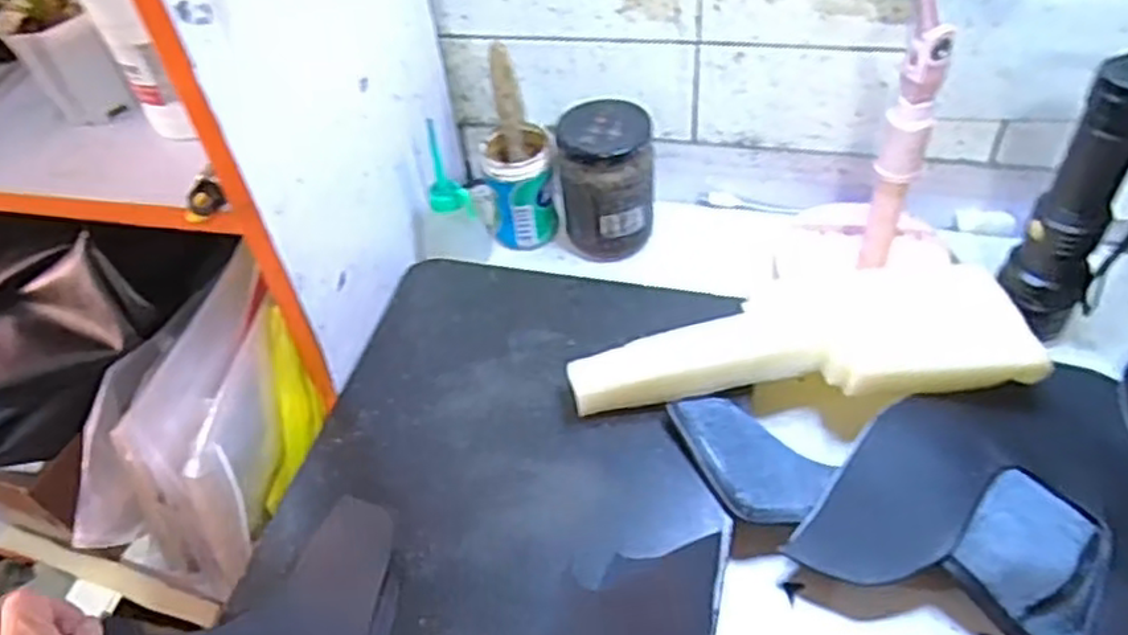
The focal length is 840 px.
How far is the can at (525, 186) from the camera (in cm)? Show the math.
Edge pixels: (524, 125), (537, 248)
True size ≈ 9.2 cm
Apparent size = √((537 - 524)² + (248 - 125)²) = 124 px
Distance = focal length · true size / apparent size = 840 · 9.2 / 124 = 62.3 cm
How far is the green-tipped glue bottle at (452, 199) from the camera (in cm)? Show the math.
Edge pixels: (433, 120), (430, 257)
True size ≈ 9.7 cm
Apparent size = √((433 - 430)² + (257 - 120)²) = 137 px
Distance = focal length · true size / apparent size = 840 · 9.7 / 137 = 59.5 cm
